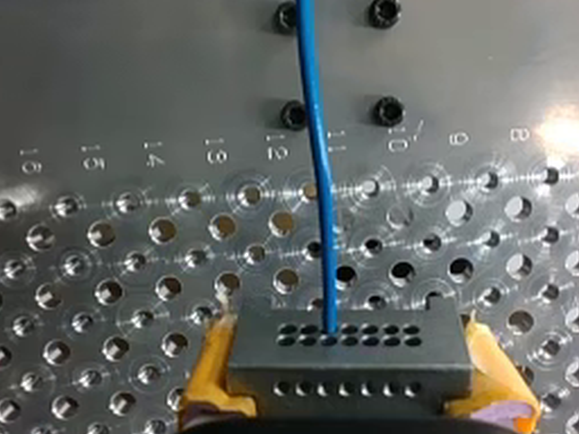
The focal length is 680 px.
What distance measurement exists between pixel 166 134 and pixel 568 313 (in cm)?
15.0

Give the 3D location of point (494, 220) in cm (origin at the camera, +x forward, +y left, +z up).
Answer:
(22.6, -6.9, -0.1)

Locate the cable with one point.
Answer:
(317, 127)

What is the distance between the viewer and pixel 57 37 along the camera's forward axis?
225 millimetres

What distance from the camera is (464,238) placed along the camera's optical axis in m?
0.228

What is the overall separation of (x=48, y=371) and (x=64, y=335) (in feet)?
0.047

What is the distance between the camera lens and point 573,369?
23.8 centimetres

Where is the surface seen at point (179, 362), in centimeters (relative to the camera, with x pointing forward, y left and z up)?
(23.9, 3.8, -5.1)

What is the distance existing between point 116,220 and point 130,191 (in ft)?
0.036

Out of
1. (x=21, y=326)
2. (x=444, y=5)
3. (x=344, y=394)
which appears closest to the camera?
(x=344, y=394)

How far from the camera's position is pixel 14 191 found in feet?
0.763

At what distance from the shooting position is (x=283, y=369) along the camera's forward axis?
0.107 meters

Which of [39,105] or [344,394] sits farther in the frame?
[39,105]

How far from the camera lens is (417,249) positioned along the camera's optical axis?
0.229 meters

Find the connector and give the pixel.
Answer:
(349,353)

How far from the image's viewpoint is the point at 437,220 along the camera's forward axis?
227mm

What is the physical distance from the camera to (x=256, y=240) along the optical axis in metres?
0.231

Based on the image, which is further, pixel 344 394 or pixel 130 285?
pixel 130 285

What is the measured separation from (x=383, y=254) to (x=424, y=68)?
0.062 m
